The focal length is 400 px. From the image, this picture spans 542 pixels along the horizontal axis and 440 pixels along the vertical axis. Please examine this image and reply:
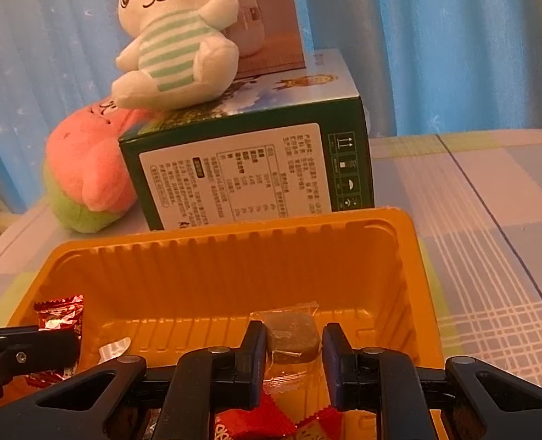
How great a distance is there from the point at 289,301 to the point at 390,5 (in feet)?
1.500

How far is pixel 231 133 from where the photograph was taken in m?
0.318

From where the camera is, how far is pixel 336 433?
19.5 cm

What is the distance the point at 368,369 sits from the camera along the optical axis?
0.091m

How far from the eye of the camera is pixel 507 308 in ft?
0.829

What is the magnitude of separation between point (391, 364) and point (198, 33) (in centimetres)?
30.7

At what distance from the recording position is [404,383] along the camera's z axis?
0.076 metres

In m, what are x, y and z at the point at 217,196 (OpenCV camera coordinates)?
(-0.046, -0.020, 0.346)

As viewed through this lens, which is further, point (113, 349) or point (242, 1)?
point (242, 1)

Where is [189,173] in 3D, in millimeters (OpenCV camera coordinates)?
(-68, -39, 338)

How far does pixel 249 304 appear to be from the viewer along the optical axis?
0.955ft

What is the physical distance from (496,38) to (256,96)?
0.407 meters

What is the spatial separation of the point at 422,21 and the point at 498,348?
1.696 feet

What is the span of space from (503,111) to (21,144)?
1.219m

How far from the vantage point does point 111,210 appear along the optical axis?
1.442 ft

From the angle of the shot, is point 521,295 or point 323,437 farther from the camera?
point 521,295

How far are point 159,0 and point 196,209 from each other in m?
0.188

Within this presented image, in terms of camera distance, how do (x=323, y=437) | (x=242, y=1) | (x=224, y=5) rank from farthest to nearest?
(x=242, y=1), (x=224, y=5), (x=323, y=437)

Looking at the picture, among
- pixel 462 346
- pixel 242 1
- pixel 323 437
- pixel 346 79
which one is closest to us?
pixel 323 437

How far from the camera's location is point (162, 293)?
0.984 feet

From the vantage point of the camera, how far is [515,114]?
53.0cm

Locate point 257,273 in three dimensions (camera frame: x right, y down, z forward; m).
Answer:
(-0.009, 0.036, 0.278)
